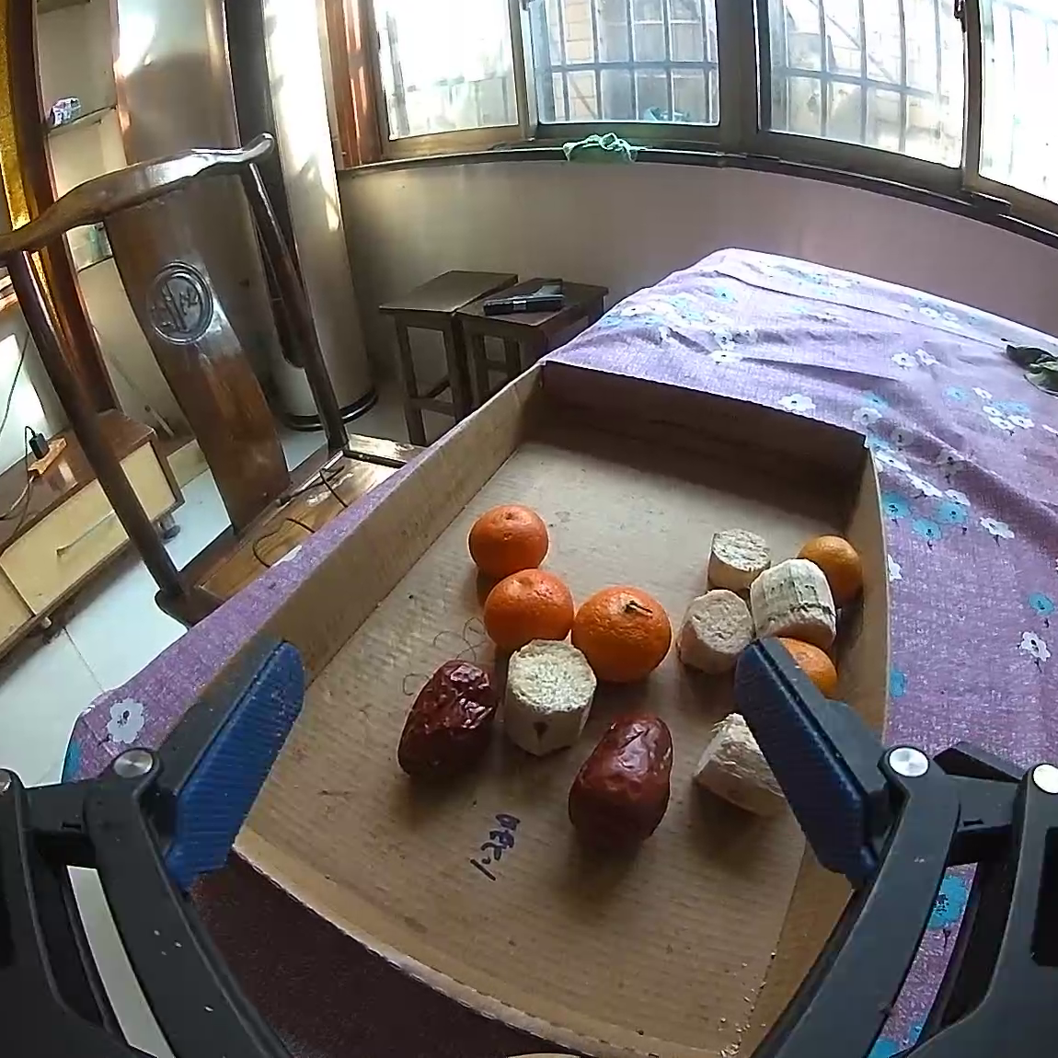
Quick check: width of the orange at pixel (622, 627)? Answer in millimetres. 32
From the camera, how far is the orange at pixel (622, 627)? Answer in millimetres. 188
